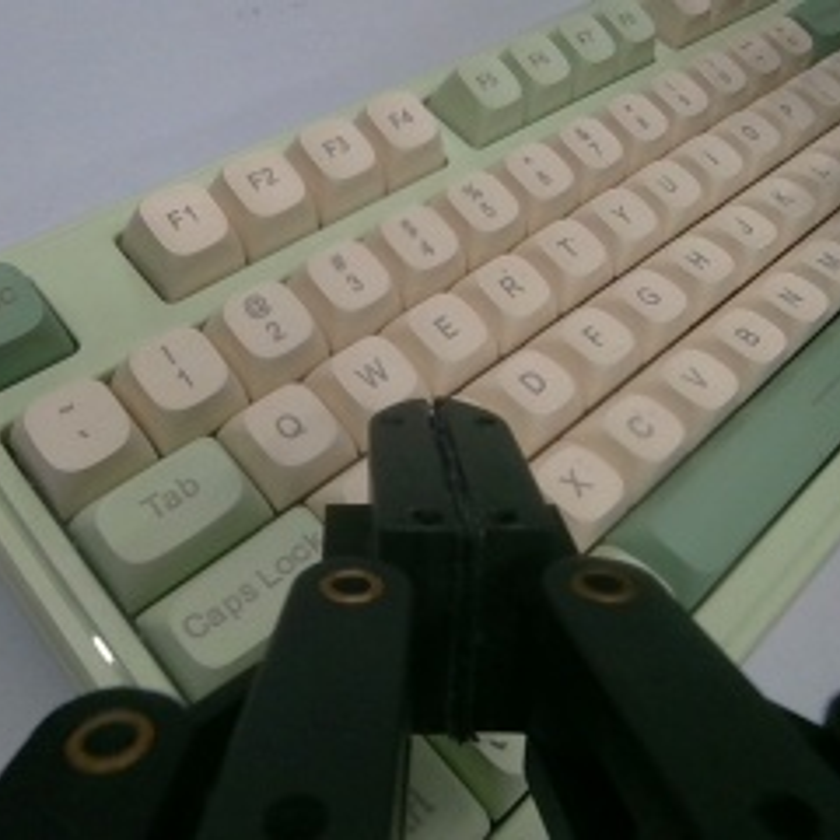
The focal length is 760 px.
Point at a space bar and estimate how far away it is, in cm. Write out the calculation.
Location: (687, 533)
Edges: (753, 396), (820, 463)
Size in the image = √((820 − 753)² + (463 − 396)²) = 95 px
Actual size ≈ 1.7 cm
Distance from the camera = focal length × actual size ÷ size in the image = 760 × 1.7 ÷ 95 = 13.6 cm
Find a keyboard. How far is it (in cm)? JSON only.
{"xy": [687, 243], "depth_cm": 17.0}
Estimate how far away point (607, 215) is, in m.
0.169
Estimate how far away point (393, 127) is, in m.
0.167
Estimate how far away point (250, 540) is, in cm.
12.0
